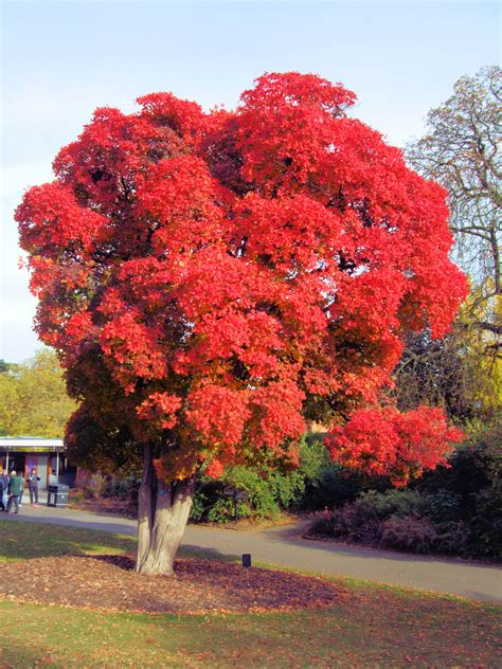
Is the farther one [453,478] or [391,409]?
[453,478]

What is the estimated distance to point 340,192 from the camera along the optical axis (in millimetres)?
9852

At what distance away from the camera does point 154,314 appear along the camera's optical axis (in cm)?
906

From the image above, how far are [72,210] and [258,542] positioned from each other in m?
11.1

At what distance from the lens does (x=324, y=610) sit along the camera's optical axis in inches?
387

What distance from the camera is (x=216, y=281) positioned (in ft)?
26.7

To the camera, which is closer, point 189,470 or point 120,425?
point 189,470

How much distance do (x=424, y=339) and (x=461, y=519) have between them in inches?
313

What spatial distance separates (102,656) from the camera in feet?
22.2

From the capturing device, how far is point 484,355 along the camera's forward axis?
66.5ft

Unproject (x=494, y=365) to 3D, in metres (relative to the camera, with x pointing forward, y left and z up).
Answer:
(21.12, -7.33, -0.94)

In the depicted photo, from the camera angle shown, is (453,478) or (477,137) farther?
(477,137)

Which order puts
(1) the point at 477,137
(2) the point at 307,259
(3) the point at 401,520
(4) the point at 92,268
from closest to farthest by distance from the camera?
(2) the point at 307,259
(4) the point at 92,268
(3) the point at 401,520
(1) the point at 477,137

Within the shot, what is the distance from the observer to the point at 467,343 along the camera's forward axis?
803 inches

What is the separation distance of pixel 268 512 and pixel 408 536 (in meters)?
6.47

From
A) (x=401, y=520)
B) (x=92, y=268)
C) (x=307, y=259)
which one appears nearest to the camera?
(x=307, y=259)

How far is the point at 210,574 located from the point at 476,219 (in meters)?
13.6

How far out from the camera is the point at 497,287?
20.1 m

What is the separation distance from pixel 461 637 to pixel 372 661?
1.87 metres

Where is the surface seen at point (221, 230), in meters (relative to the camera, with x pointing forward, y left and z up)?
(9.45, 0.39, 1.41)

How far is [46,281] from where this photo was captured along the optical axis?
984 centimetres

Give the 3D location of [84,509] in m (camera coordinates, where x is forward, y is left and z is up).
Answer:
(26.95, 6.42, -6.74)

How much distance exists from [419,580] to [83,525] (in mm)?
11727
